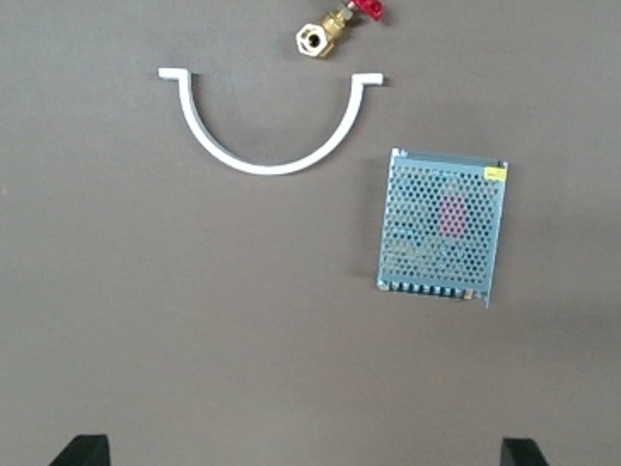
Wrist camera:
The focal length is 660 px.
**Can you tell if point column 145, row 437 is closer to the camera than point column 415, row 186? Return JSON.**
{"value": false}

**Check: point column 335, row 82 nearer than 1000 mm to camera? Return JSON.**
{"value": true}

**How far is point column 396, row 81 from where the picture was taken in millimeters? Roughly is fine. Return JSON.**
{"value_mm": 591}

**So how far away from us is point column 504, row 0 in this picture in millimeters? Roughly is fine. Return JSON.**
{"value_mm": 569}

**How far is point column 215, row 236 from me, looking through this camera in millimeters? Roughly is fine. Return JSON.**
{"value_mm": 633}

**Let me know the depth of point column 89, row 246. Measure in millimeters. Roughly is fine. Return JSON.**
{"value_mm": 649}

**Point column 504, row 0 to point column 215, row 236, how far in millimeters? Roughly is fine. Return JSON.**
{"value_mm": 338}

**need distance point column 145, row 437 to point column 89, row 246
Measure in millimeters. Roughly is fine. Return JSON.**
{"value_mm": 200}

